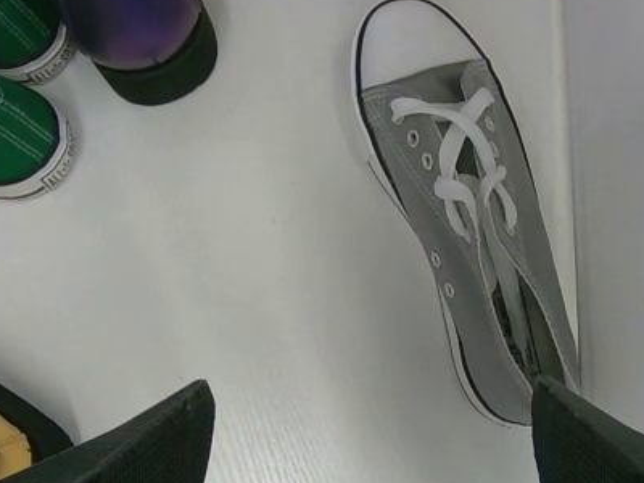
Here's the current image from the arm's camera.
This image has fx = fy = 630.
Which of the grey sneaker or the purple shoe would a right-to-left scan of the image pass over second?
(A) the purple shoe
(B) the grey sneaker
A

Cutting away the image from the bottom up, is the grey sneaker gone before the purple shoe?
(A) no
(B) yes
B

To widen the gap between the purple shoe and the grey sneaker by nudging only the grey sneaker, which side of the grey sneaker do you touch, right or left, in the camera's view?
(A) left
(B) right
A

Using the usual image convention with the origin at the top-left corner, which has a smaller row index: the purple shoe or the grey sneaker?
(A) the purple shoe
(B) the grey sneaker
A

